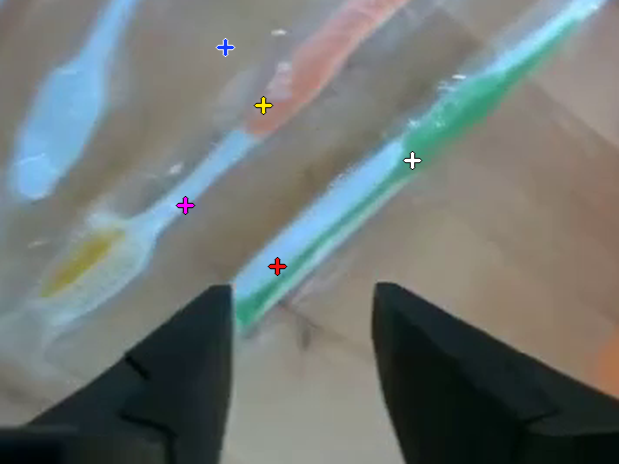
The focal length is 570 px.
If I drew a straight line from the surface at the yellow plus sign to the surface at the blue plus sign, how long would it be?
about 17 mm
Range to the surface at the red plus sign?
about 150 mm
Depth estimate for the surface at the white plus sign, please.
about 155 mm
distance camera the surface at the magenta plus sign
about 141 mm
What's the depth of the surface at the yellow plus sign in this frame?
about 142 mm
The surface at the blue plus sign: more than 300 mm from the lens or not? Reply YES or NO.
NO
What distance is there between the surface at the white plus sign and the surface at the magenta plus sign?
about 62 mm
